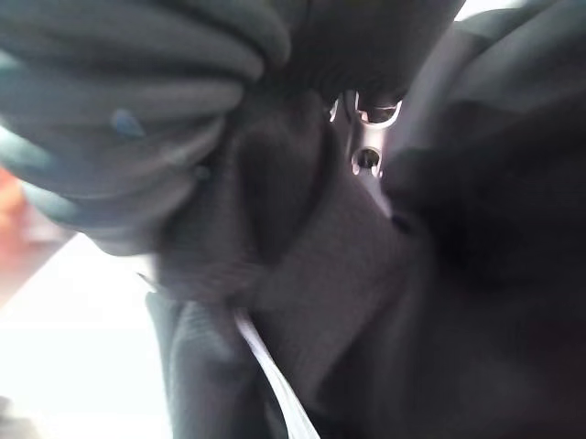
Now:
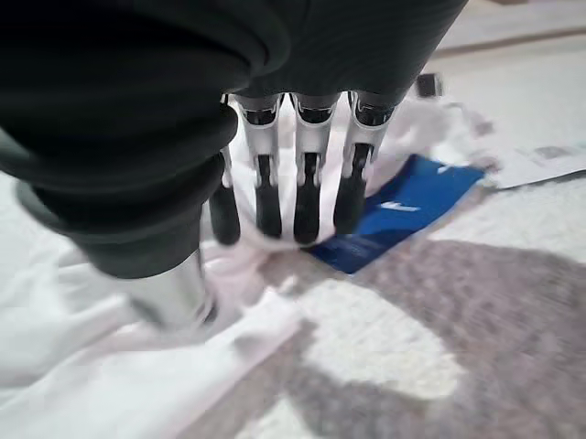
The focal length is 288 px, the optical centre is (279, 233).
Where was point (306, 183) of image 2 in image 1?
moved
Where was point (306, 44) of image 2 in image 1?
on the gripper
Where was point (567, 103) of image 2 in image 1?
out of view
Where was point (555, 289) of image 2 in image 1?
out of view
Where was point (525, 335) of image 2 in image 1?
out of view
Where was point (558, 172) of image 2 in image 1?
out of view
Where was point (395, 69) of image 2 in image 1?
on the gripper
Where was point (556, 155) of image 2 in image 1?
out of view
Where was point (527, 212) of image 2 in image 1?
out of view
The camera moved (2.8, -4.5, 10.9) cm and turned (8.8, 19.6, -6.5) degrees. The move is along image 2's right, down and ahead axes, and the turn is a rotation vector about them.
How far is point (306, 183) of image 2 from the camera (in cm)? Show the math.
Same point in image 1: it moved, so can't triangulate
Estimated depth ≈ 14.8 cm
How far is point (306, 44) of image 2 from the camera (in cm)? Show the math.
Same point in image 1: it moves with the camera, so can't triangulate
Estimated depth ≈ 6.8 cm
